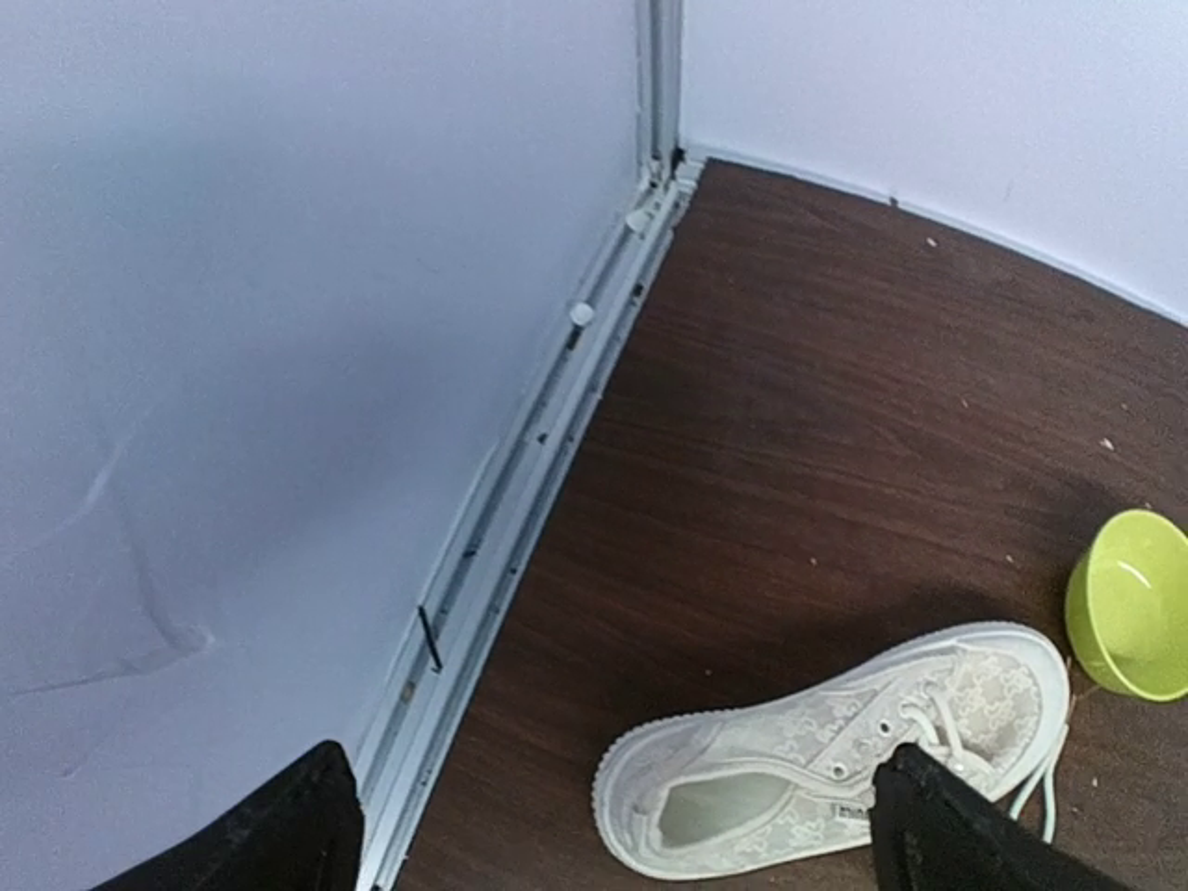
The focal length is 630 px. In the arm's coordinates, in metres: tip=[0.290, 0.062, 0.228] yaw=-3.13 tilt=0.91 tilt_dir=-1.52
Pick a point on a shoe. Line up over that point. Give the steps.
Shoe: at (715, 793)
Where the gripper would land: (635, 777)
Error right in the image ≈ 0.033 m
Error up in the image ≈ -0.007 m
Image right, in the arm's axes = (cos(yaw), sin(yaw)) = (cos(-3.13), sin(-3.13)) = (-1.000, -0.012)
Image up, in the arm's axes = (-sin(yaw), cos(yaw)) = (0.012, -1.000)
Move = error right × image right + error up × image up = 0.033 × (-1.000, -0.012) + (-0.007) × (0.012, -1.000) = (-0.033, 0.007) m
Goal = tip + move = (0.290, 0.062) + (-0.033, 0.007) = (0.257, 0.069) m
Distance to move = √((-0.033)² + 0.007²) = 0.034 m
Lined up before the move (within 0.02 m)? 0.034 ≥ 0.02, so no
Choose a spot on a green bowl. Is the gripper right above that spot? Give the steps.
Green bowl: at (1127, 585)
Where the gripper would land: (635, 777)
Error right in the image ≈ 0.309 m
Error up in the image ≈ 0.076 m
Image right, in the arm's axes = (cos(yaw), sin(yaw)) = (cos(-3.13), sin(-3.13)) = (-1.000, -0.012)
Image up, in the arm's axes = (-sin(yaw), cos(yaw)) = (0.012, -1.000)
Move = error right × image right + error up × image up = 0.309 × (-1.000, -0.012) + 0.076 × (0.012, -1.000) = (-0.308, -0.080) m
Goal = tip + move = (0.290, 0.062) + (-0.308, -0.080) = (-0.018, -0.018) m
Distance to move = √((-0.308)² + (-0.080)²) = 0.318 m
Lined up (within 0.02 m)? 0.318 ≥ 0.02, so no
